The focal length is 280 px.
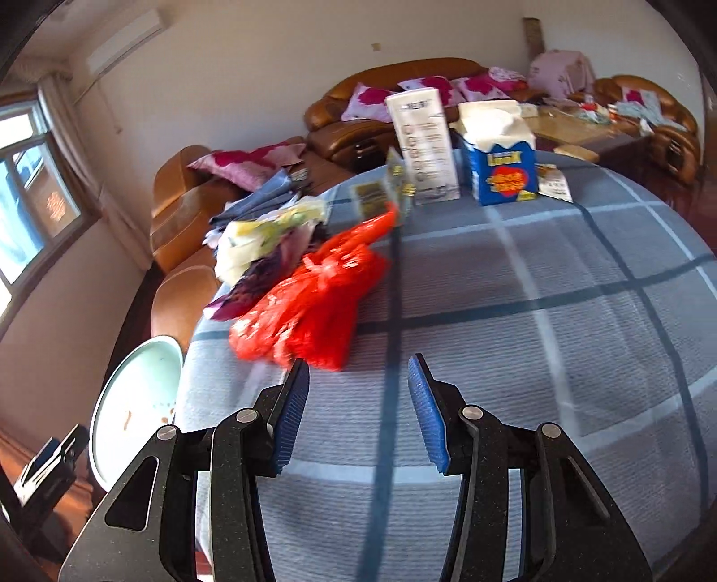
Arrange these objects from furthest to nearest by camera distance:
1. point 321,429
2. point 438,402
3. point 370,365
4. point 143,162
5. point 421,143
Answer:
point 143,162 > point 421,143 > point 370,365 > point 321,429 > point 438,402

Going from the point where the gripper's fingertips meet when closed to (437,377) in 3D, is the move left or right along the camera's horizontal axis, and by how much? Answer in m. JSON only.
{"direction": "right", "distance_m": 0.049}

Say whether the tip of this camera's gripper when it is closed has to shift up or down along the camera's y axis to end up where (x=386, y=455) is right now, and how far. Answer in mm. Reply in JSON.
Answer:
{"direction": "down", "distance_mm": 53}

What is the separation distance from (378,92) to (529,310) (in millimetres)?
2317

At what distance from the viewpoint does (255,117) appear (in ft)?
6.63

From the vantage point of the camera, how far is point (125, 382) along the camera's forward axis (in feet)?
0.96

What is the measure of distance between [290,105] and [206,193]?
1.57 meters

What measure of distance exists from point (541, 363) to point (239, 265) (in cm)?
23.2

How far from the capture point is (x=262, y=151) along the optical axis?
1606 millimetres

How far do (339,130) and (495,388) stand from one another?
6.395 feet

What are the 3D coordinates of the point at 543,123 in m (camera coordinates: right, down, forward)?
(0.920, -0.833, 0.921)

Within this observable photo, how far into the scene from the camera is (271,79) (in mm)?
1849

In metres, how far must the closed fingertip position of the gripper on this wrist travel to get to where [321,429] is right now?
0.06

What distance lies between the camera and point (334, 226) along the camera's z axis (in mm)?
320

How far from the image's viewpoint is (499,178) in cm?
24.6

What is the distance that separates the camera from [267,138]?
2174mm

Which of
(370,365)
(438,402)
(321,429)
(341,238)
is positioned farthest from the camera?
(341,238)

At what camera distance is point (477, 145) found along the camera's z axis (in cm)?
22.5

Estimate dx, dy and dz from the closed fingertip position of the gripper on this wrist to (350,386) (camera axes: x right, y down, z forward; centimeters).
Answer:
(-0.4, 2.4, 4.4)

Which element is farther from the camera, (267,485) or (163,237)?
(163,237)

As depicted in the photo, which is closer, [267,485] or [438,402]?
[438,402]

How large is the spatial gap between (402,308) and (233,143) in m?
2.60

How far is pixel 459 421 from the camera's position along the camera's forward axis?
2.90 inches

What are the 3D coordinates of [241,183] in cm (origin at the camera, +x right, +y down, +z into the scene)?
(-59.2, -57.7, 127.8)

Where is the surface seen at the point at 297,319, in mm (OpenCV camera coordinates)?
(-36, 16, 172)

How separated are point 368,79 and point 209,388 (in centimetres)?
260.0
